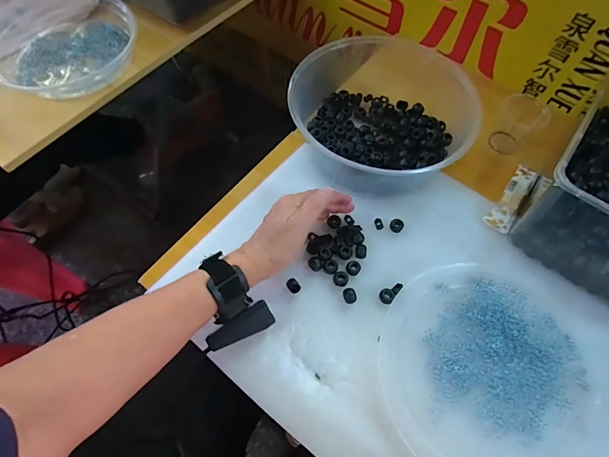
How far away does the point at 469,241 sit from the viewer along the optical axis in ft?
1.479

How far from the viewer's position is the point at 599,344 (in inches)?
15.75

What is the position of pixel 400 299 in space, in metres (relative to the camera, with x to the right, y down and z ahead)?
(0.115, 0.084, 0.417)

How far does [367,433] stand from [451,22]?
625 mm

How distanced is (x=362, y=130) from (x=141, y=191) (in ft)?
2.444

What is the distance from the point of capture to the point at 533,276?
1.432 feet

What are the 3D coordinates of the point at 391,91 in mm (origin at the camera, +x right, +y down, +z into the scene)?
(141, -221, 568)

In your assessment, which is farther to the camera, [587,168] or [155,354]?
[587,168]

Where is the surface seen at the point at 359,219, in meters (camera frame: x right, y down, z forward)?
(0.074, -0.011, 0.469)

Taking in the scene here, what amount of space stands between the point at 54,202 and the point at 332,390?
111.8cm

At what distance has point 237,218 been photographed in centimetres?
47.3

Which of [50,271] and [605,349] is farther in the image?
[50,271]

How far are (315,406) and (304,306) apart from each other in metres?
0.107

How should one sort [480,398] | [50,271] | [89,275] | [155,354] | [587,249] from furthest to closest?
[89,275] → [50,271] → [587,249] → [480,398] → [155,354]

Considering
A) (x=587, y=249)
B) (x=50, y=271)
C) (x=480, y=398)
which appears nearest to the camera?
(x=480, y=398)

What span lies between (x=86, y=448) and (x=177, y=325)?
27.7 cm

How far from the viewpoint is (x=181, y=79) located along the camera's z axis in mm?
1385

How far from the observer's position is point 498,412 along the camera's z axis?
36.8 centimetres

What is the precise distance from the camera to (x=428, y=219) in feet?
1.523

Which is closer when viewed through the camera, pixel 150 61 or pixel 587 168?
pixel 587 168

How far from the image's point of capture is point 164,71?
4.349 ft

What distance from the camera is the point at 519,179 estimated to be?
49.8cm

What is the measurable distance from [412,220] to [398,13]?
1.367 feet
